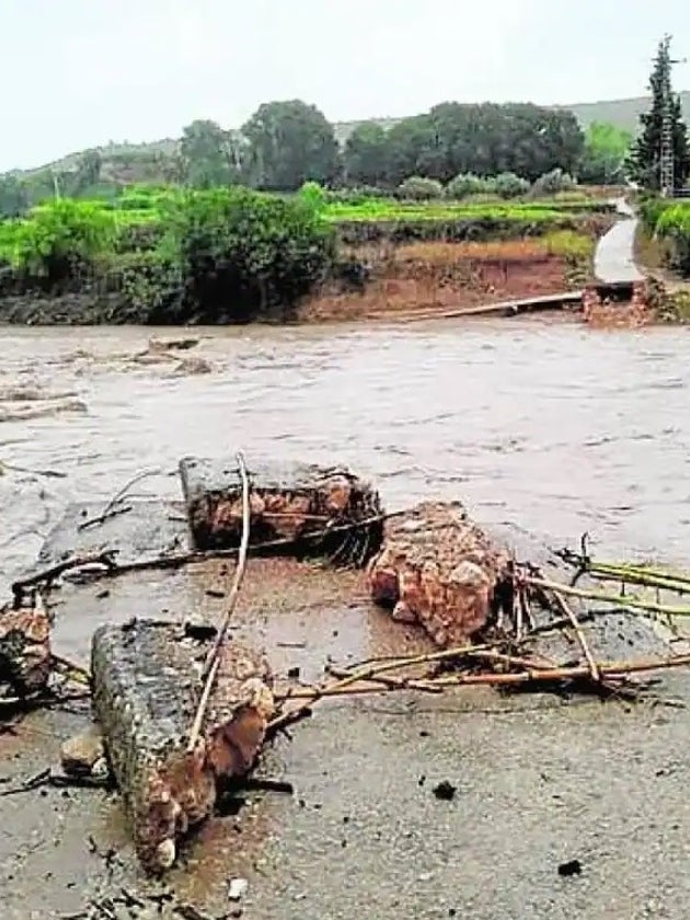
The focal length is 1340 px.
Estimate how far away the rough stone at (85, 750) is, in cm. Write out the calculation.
Opposite edges: (87, 728), (86, 775)
Actual size ≈ 16.6 cm
Size in pixels = sqrt((87 - 86)^2 + (775 - 728)^2) = 47 px
Distance = focal length * actual size / size in pixels = 1340 * 16.6 / 47 = 473.3 cm
